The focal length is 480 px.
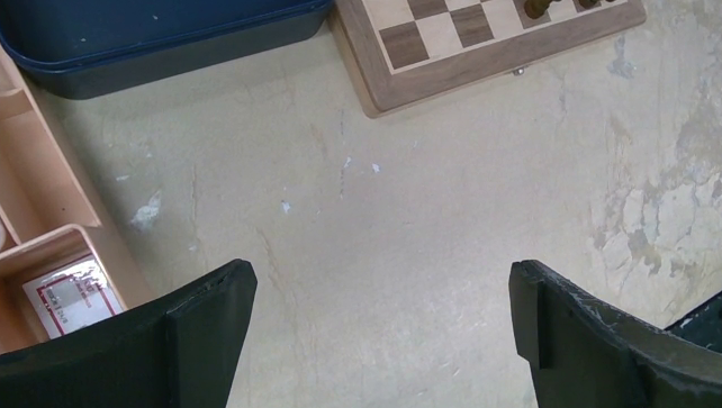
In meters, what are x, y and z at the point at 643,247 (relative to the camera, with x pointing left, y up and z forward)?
(-0.265, -0.041, 0.427)

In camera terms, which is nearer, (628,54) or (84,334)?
(84,334)

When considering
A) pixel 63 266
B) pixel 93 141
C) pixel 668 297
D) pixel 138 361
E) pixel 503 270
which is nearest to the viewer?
pixel 138 361

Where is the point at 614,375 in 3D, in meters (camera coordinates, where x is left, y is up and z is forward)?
(-0.043, -0.029, 0.078)

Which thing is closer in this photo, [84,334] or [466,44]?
[84,334]

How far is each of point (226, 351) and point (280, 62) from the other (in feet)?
0.844

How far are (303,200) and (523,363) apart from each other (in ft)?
0.723

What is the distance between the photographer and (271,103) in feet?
1.122

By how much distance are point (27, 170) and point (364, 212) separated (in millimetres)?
202

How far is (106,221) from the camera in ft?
0.946

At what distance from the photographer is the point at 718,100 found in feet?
1.546

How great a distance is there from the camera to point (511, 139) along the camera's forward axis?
395 mm

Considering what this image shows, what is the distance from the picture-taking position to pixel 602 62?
428 millimetres

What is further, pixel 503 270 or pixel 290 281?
pixel 503 270

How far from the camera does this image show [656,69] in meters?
0.449

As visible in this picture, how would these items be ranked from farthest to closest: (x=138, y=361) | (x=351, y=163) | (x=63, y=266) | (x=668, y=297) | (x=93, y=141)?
(x=668, y=297) > (x=351, y=163) > (x=93, y=141) > (x=63, y=266) > (x=138, y=361)

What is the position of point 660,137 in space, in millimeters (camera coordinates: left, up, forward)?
(-295, 65, 443)

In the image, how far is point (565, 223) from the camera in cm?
40.5

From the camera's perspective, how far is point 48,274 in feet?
0.950

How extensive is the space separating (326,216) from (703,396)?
0.301m

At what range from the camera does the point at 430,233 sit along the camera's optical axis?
14.52 inches

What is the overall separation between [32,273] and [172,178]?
9.0 cm

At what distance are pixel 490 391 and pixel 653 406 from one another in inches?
13.23
